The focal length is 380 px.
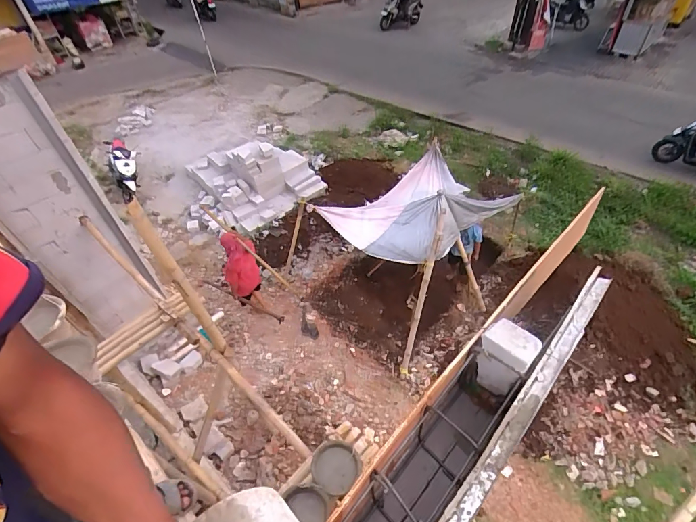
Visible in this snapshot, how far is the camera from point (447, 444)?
3.090 ft

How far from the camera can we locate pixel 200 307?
2620 mm

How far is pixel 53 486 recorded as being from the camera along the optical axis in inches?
13.26

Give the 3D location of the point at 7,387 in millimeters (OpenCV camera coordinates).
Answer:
(-254, 95, 285)

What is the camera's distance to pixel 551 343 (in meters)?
0.866

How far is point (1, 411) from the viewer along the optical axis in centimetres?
29.8

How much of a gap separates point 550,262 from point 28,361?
1165mm

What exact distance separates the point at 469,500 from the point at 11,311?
2.349 feet

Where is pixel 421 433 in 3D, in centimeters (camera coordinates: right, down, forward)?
(18.0, 42.5, 93.9)

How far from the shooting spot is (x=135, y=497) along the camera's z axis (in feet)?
1.180

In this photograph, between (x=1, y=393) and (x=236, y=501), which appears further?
(x=236, y=501)

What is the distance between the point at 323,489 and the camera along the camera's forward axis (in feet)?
6.353

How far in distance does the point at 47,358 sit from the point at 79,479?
0.112m

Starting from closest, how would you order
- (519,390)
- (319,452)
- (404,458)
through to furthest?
1. (519,390)
2. (404,458)
3. (319,452)

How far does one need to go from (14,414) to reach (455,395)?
922mm

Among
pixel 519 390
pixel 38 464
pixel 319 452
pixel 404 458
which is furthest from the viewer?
pixel 319 452

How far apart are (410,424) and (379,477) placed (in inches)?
4.61

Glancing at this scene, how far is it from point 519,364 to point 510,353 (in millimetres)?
32

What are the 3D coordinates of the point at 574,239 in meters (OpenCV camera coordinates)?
(0.713, -0.066, 1.200)

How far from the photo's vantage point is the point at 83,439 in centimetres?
33.6

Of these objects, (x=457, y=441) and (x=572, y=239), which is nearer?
(x=457, y=441)

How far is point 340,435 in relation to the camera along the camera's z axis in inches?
87.76

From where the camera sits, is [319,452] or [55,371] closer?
[55,371]
